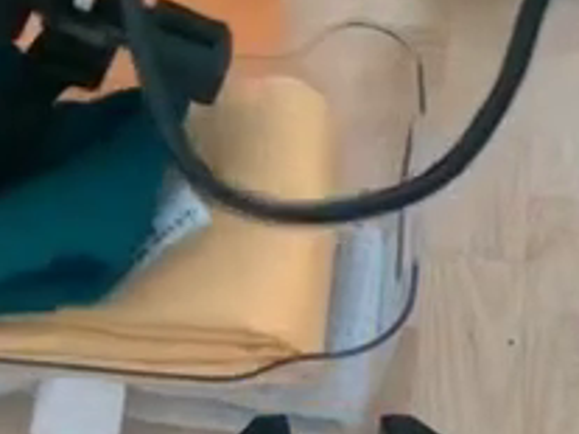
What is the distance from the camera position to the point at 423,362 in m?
0.40

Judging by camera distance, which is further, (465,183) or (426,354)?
(465,183)

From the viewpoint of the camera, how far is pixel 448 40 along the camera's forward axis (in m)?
0.54

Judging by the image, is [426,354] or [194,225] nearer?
[194,225]

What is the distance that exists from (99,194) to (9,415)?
0.10 meters

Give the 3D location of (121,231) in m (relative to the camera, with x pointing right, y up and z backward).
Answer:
(-0.060, -0.005, -0.319)

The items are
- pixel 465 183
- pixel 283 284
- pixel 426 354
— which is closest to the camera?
pixel 283 284

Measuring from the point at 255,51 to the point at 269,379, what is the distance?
0.26m

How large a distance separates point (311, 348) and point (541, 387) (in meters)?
0.12

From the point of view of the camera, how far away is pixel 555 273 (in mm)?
427

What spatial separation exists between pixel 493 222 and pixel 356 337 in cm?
12.3

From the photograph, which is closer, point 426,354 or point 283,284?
point 283,284

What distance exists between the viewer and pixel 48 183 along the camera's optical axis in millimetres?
334

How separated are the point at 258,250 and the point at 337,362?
0.168 ft

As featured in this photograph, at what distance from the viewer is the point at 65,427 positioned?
0.36 m

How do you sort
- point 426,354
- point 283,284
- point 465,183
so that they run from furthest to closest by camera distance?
1. point 465,183
2. point 426,354
3. point 283,284

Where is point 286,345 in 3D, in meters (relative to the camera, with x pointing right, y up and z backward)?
(-0.001, -0.045, -0.313)

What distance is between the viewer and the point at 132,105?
367mm

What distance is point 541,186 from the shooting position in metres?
0.46

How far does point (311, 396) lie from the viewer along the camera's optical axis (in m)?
0.34

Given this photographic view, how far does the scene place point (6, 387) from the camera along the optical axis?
34.7 centimetres

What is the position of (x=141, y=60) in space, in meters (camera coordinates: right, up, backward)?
(-0.051, 0.053, -0.310)

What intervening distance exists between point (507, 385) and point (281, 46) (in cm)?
24.7
